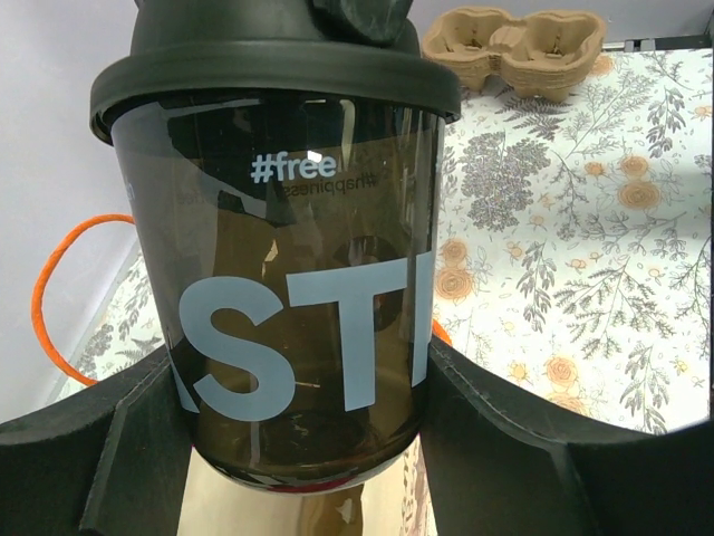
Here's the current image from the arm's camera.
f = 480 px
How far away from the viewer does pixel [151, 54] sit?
Somewhere near 8.0 centimetres.
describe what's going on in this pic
A black two-fingered gripper is around a dark translucent lidded cup printed with "#free" and large grey letters, with a cardboard cup carrier and an orange cord behind it on a floral-print surface.
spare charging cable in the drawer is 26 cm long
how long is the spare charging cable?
26 cm
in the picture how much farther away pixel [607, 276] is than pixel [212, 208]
Estimated 42.0 centimetres.
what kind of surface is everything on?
A pale surface with a floral and leaf print, next to a plain light wall.
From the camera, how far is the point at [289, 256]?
It's about 9.1 centimetres away.
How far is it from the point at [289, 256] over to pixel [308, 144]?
I get 2.1 centimetres.
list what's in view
dark see-through cup with lid, cardboard cup carrier, orange cord, floral covering, black gripper fingers
